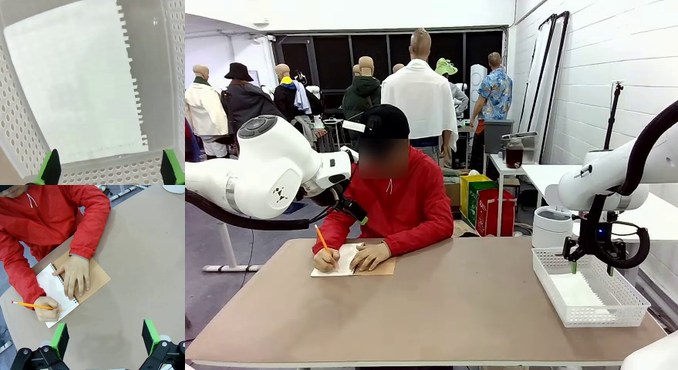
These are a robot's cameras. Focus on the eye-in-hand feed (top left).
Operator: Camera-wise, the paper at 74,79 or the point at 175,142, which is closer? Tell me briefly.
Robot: Closer: the paper at 74,79
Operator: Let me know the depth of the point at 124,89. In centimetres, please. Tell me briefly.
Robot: Looks like 21.4 cm.
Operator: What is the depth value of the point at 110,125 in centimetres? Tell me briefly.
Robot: The camera is 23.5 cm from the point at 110,125.
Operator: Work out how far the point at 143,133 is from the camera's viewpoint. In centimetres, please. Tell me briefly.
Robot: Somewhere near 24.0 cm.
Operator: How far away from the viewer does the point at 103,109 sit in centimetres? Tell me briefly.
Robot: Close to 22.6 cm.
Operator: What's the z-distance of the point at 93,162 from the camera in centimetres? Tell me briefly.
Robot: Roughly 26.4 cm.
